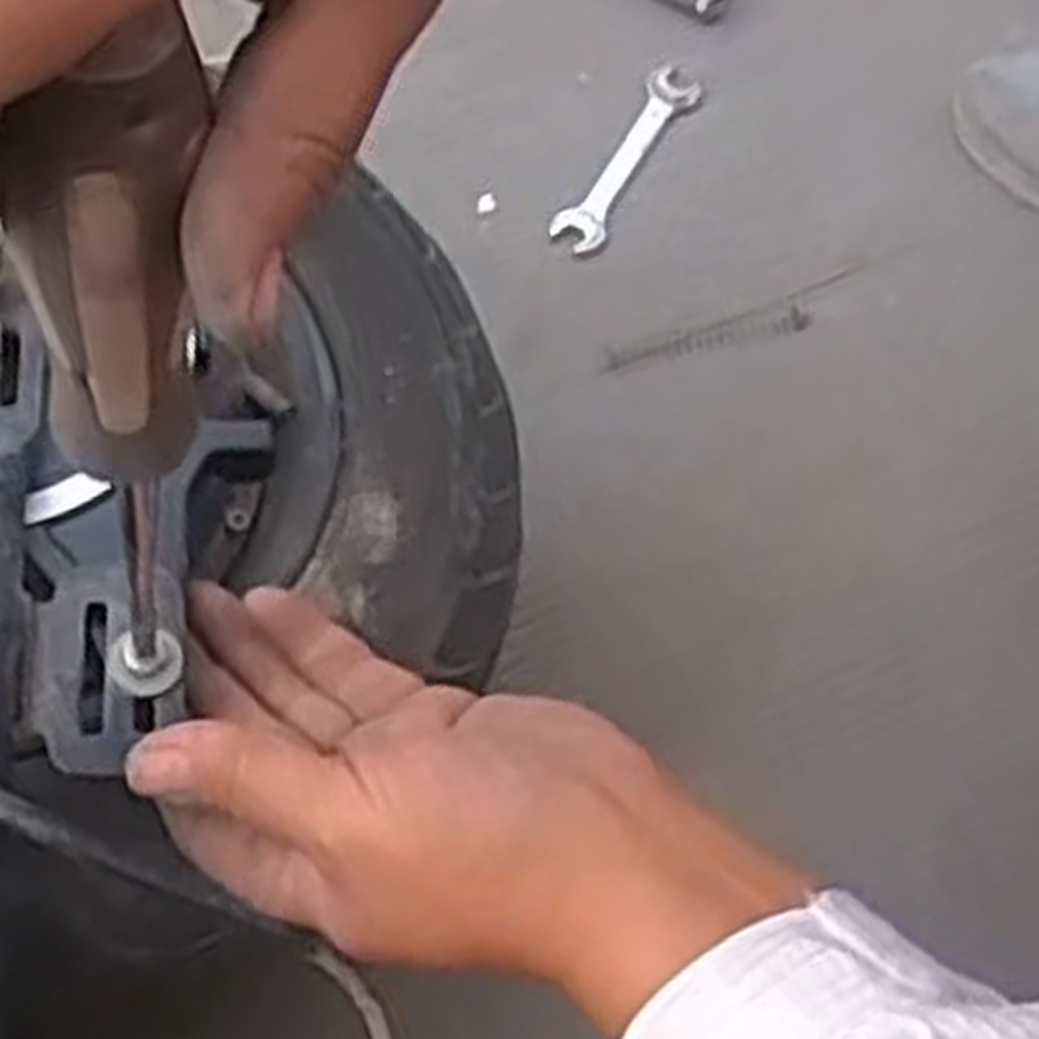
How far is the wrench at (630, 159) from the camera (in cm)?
81.4
